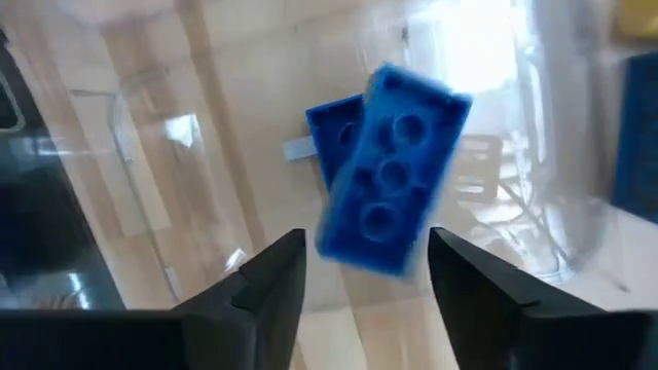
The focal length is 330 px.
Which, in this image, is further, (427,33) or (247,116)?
(247,116)

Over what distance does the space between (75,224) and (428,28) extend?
21.5 centimetres

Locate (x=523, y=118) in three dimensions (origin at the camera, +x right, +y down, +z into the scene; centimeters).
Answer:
(8.1, -2.9, 14.1)

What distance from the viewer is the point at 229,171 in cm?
16.8

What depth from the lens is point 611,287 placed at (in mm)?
153

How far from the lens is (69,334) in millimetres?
34

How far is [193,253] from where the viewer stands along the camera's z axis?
0.602 ft

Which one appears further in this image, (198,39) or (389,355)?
(389,355)

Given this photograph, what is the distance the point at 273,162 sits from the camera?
6.42 inches

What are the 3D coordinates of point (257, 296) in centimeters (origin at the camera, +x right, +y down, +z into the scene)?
(-1.4, 2.1, 6.3)

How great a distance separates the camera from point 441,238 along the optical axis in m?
0.093

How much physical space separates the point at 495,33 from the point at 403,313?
13.9 cm

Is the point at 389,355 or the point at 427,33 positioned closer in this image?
the point at 427,33

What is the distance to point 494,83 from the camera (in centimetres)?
13.9

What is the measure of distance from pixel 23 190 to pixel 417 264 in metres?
0.223

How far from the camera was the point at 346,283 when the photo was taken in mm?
174

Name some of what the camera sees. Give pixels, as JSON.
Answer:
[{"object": "blue block", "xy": [389, 169]}]

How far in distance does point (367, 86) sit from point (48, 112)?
0.170 meters
